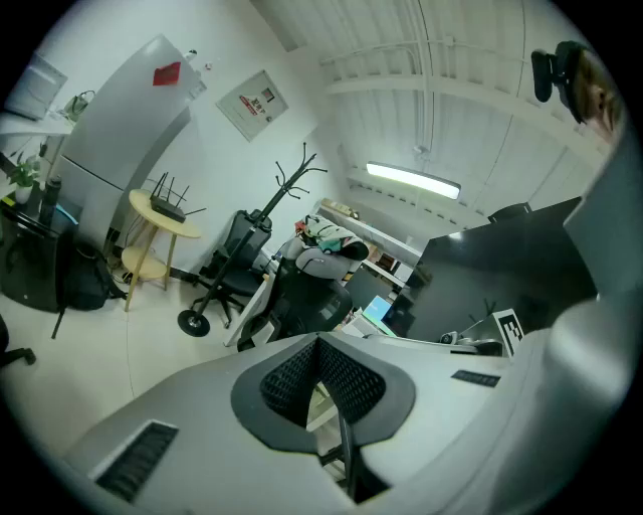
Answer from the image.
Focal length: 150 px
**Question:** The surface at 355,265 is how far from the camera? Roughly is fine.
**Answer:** 28 inches from the camera.

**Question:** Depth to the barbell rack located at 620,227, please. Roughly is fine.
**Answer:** The camera can't see the barbell rack from here.

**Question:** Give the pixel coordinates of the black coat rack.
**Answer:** 278,197

